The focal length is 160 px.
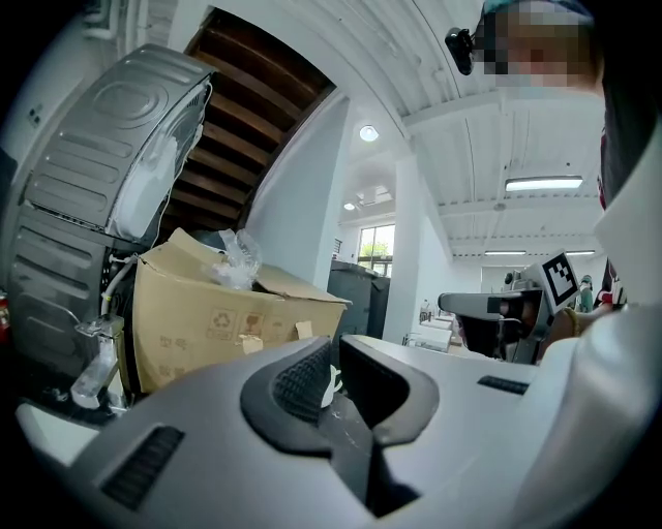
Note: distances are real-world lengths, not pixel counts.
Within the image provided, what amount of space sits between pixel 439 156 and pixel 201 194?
3.006 metres

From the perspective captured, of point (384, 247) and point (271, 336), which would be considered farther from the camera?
point (384, 247)

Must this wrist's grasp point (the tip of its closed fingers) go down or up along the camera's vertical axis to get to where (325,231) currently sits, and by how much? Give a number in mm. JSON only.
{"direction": "up", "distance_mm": 207}

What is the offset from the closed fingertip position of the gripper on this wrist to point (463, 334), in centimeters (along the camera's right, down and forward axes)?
(18.6, 5.3, 6.9)

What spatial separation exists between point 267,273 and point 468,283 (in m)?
6.580

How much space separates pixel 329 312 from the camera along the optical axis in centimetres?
45.0

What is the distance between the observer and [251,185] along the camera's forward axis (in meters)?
1.517

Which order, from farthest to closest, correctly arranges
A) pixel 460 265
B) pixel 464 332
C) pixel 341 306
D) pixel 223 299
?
pixel 460 265
pixel 341 306
pixel 223 299
pixel 464 332

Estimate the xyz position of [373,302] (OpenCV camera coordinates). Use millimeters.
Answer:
(406, 392, 1478)

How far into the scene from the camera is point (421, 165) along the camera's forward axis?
1535 millimetres

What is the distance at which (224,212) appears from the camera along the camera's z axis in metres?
1.676

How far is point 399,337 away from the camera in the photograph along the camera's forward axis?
1.166 meters

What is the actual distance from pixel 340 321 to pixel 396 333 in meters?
0.559

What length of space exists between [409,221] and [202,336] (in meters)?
1.559

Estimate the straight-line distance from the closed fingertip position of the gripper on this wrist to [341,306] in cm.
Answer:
38.3

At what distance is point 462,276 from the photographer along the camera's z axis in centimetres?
476.5

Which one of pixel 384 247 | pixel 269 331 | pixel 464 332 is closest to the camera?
pixel 464 332

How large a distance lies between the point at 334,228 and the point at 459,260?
6277 millimetres

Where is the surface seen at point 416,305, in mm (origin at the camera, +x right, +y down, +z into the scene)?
(684, 352, 1163)

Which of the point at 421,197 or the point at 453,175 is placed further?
the point at 453,175

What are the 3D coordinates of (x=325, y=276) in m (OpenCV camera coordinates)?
(-0.035, 0.070, 0.770)

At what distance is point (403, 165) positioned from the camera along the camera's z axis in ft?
4.896

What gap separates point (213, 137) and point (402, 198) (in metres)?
1.912

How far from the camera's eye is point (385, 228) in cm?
410.0

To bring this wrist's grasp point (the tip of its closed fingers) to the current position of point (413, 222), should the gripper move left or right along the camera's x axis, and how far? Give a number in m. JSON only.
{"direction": "right", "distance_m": 0.729}

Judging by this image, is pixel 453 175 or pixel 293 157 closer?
pixel 293 157

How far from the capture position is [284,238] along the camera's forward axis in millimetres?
1023
